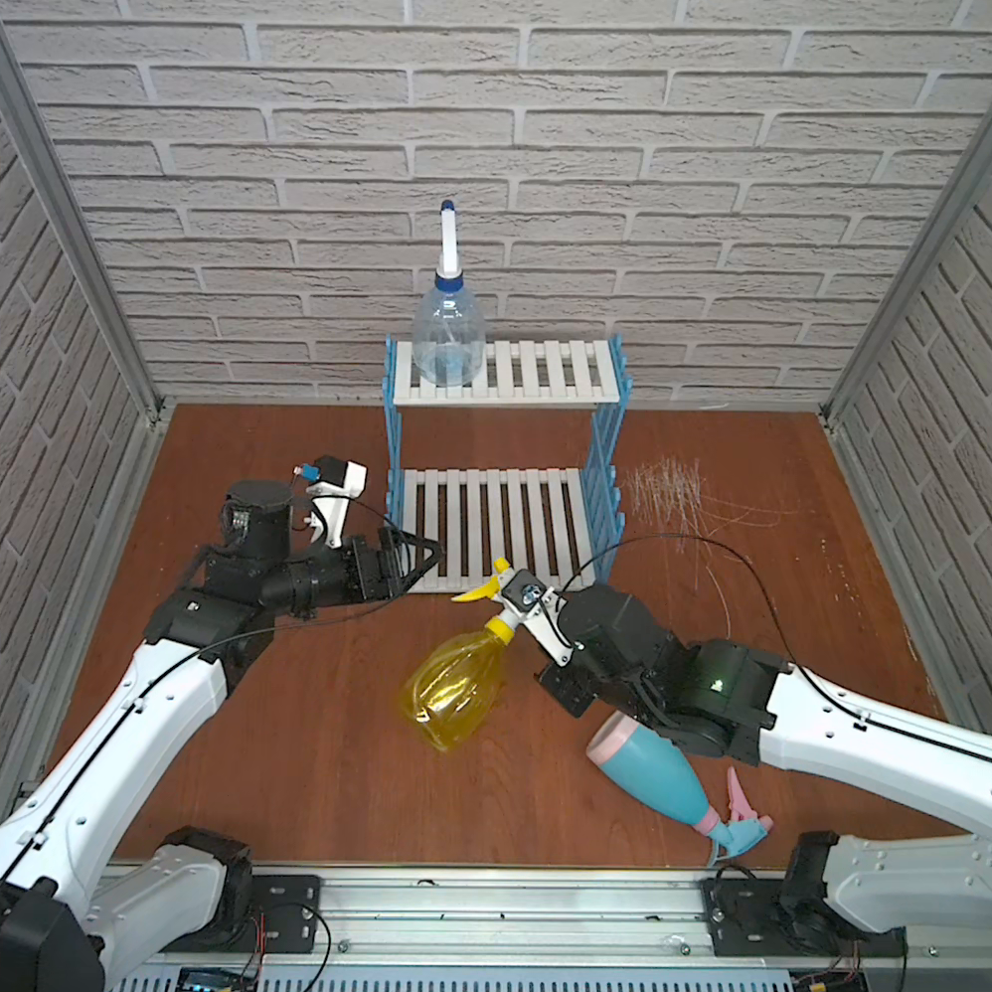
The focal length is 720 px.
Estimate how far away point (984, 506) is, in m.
0.921
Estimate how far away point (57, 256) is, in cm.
99.3
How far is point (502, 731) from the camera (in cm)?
88.1
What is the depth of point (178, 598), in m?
0.578
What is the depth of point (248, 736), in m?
0.869
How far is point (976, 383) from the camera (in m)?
0.939
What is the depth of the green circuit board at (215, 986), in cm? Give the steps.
Real size ≈ 8.6 cm
Edge pixels: (175, 986), (255, 986)
Size in the image = 255 - 175 = 80 px
Distance = focal length · real size / size in the image = 720 · 8.6 / 80 = 77.4 cm
